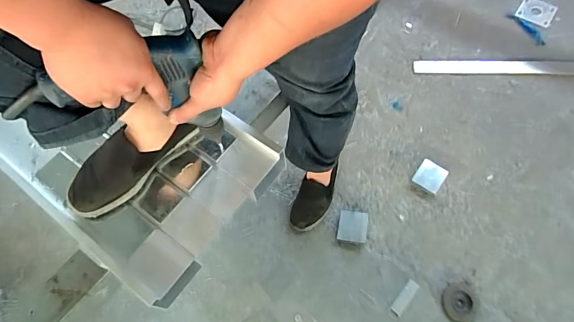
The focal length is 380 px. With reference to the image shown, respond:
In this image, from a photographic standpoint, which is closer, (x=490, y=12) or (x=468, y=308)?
(x=468, y=308)

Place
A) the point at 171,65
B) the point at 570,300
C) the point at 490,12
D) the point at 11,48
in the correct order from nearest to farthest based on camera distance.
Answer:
the point at 11,48 < the point at 171,65 < the point at 570,300 < the point at 490,12

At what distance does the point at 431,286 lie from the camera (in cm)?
107.1

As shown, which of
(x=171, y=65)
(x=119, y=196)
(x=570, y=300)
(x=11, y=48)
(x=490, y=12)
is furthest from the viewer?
(x=490, y=12)

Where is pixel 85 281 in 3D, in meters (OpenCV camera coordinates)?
(-0.366, 0.219, 0.691)

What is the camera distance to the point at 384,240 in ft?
3.69

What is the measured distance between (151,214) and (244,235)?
549mm

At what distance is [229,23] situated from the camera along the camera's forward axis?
0.42 meters

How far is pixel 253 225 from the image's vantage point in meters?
1.17

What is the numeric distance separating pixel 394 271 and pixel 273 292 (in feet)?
1.15

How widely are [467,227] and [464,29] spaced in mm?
804

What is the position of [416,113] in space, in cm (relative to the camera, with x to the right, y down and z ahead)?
(44.9, -16.3, 131.8)

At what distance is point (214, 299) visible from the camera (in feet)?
3.56

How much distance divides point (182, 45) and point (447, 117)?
1.11m

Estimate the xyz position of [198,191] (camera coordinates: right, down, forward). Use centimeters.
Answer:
(-15.3, 5.2, 65.7)

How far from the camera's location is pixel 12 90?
0.41 metres

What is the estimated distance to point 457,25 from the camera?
1477 millimetres

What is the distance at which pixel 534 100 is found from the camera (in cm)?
131.5

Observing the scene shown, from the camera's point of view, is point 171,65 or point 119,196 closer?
point 171,65

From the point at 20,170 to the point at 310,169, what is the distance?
0.69 m

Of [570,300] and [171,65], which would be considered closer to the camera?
[171,65]

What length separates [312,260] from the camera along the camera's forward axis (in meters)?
1.11

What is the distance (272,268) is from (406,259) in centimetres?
39.0
